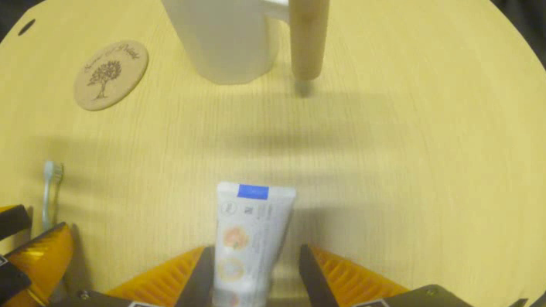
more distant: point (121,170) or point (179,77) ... point (179,77)
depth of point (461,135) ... 7.1 inches
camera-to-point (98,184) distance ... 6.9 inches
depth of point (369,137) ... 7.2 inches
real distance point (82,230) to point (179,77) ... 7.3 inches
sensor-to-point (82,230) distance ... 6.3 inches
